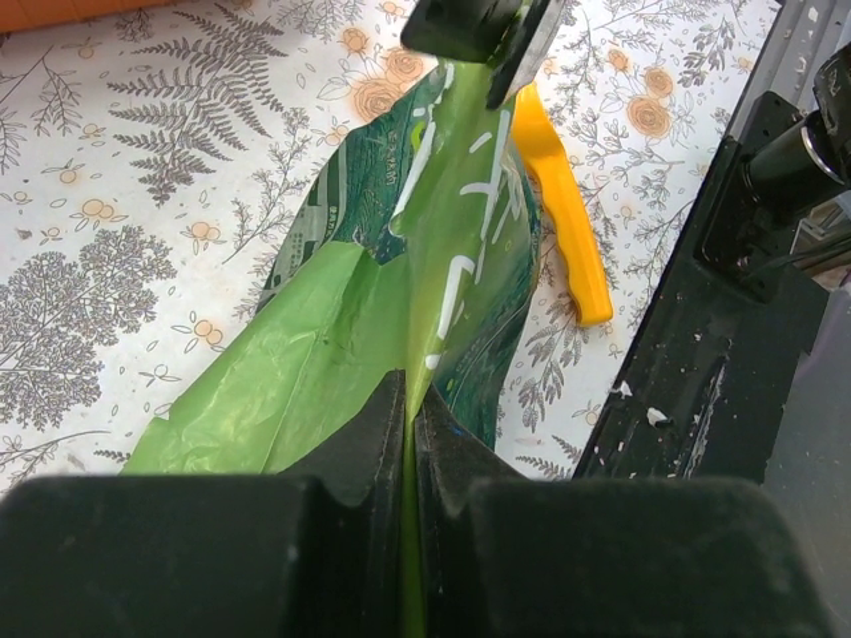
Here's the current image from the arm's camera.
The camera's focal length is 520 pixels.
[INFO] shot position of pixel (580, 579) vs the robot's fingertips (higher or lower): Lower.
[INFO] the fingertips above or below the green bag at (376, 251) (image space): Below.
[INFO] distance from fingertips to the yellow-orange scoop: 24 centimetres.
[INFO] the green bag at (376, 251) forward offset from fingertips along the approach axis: 5 centimetres.
